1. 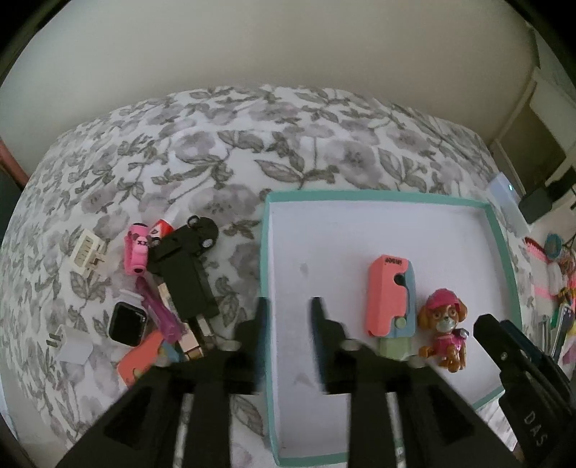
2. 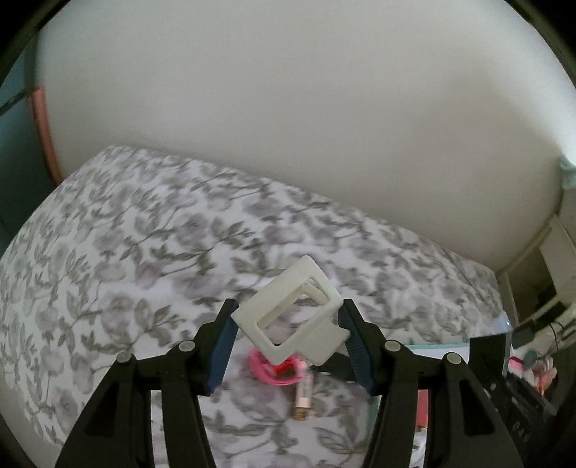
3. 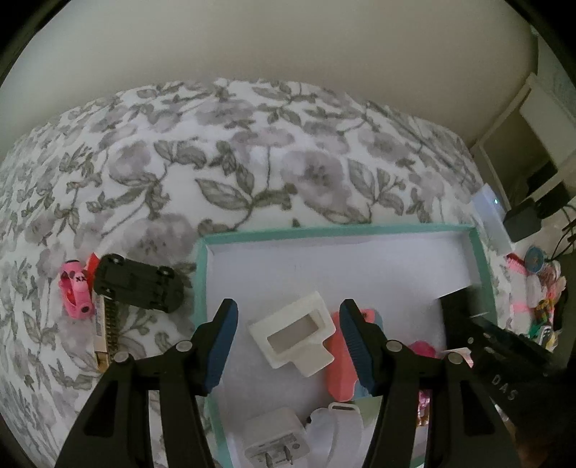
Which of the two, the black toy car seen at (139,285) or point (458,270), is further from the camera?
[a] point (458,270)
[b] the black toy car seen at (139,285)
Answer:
a
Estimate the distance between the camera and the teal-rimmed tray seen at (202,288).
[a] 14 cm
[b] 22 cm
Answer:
a
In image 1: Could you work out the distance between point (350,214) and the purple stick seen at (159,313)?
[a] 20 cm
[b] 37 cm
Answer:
a
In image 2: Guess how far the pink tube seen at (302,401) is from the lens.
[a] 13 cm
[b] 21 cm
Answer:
b
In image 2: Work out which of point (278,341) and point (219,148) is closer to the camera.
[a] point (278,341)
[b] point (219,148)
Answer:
a
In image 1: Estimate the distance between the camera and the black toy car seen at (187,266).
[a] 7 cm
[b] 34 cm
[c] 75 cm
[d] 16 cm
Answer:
d
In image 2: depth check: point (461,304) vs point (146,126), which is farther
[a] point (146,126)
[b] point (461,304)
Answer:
a
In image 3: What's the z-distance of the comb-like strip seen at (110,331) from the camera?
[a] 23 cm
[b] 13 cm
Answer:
b
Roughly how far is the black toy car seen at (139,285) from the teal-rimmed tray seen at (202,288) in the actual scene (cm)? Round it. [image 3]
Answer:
5 cm
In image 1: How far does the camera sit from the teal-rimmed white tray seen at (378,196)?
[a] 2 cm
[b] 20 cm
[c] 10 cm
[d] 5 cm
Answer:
b
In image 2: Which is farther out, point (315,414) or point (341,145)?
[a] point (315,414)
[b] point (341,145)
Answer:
b
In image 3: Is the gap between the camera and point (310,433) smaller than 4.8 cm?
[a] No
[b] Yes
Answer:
a
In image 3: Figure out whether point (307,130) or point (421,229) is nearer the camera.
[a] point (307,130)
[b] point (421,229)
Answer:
b
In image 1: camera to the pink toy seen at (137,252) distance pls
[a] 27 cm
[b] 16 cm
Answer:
b
